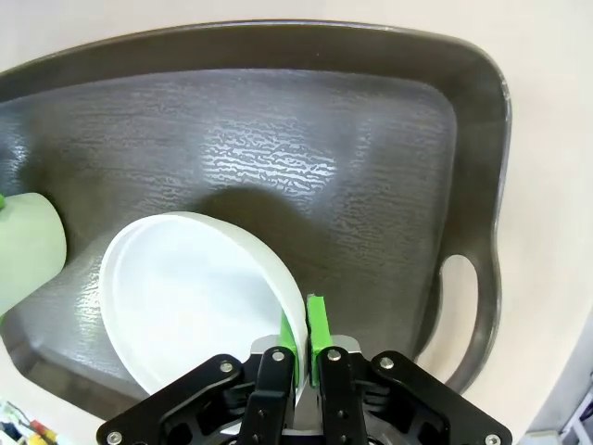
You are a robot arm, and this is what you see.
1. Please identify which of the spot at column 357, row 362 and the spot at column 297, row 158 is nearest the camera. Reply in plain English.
The spot at column 357, row 362.
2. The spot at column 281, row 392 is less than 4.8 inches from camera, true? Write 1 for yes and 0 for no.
1
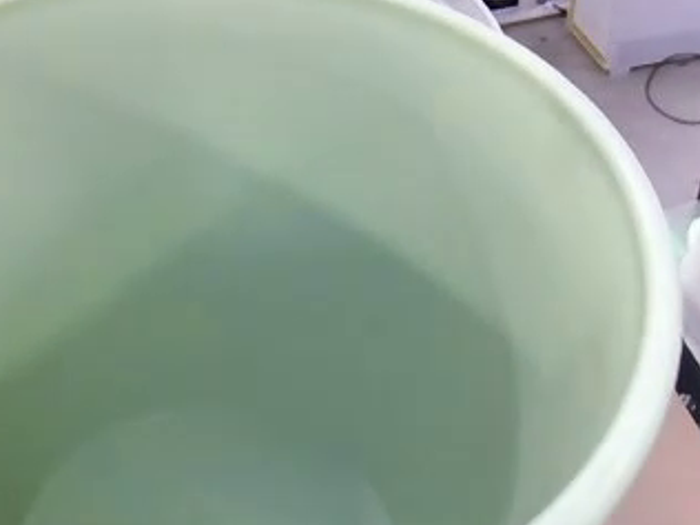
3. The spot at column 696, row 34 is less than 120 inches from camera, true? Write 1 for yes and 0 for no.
1
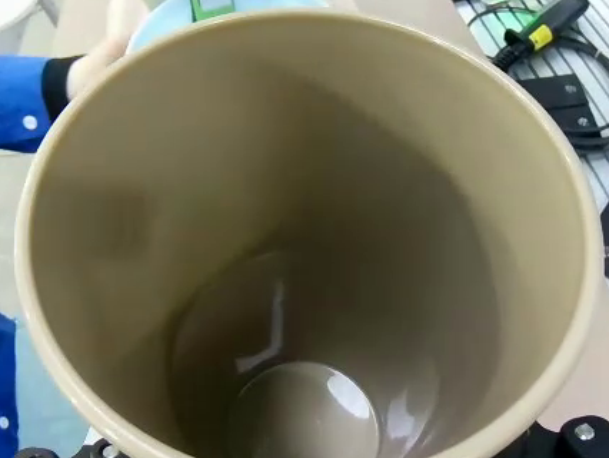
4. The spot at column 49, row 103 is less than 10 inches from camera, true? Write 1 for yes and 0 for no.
0
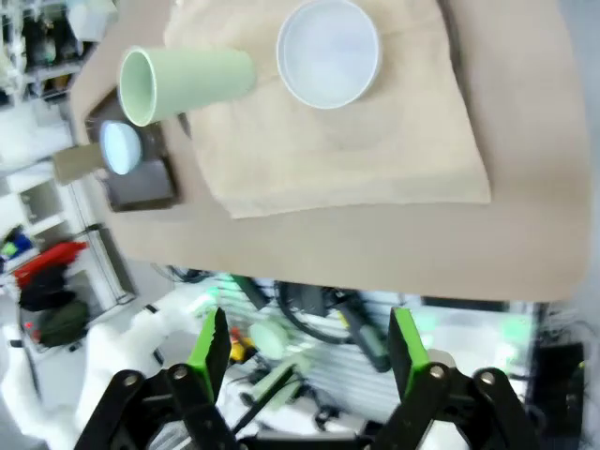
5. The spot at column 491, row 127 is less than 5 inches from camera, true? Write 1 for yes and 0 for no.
0
